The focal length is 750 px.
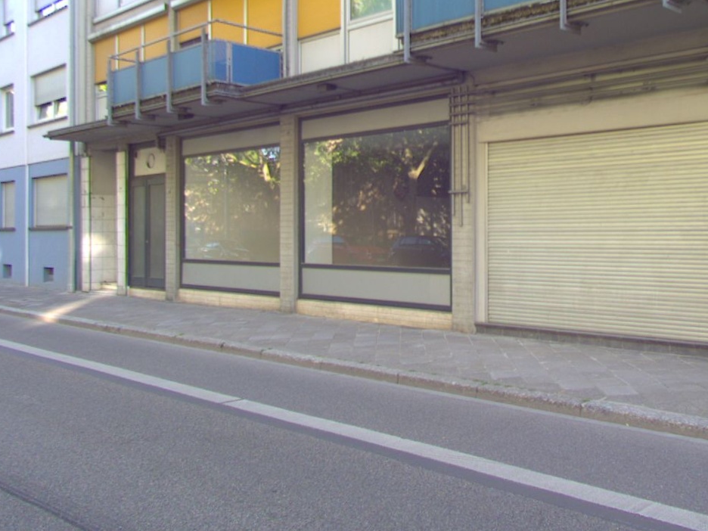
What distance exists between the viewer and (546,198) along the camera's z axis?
9.53m

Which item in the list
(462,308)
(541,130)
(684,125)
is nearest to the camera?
(684,125)

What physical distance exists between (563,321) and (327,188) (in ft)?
18.7

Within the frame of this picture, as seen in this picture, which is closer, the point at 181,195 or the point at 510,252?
the point at 510,252

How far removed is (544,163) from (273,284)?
6.11m

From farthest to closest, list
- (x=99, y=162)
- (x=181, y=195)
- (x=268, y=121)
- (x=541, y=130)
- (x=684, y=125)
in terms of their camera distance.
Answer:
(x=99, y=162)
(x=181, y=195)
(x=268, y=121)
(x=541, y=130)
(x=684, y=125)

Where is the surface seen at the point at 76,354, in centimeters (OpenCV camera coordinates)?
(-366, 113, 1062)

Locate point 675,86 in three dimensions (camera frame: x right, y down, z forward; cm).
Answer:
(364, -196, 813)

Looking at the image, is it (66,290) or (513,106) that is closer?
(513,106)

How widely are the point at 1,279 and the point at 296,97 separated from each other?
1524cm

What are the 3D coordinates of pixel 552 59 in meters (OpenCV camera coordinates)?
(2.51, -2.53, 9.20)

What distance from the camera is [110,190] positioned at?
1950 centimetres

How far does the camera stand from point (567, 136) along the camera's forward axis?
9241 millimetres

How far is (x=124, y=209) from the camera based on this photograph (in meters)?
17.9

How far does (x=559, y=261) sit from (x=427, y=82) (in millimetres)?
3261

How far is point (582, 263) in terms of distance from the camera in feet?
30.0

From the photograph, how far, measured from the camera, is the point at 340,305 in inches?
493

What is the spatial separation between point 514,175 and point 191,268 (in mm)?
8327

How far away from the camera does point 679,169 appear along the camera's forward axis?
26.8 ft

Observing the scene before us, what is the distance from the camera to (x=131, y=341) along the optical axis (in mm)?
12016

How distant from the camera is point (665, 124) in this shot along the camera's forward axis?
27.1 feet

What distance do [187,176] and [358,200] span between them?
16.0ft
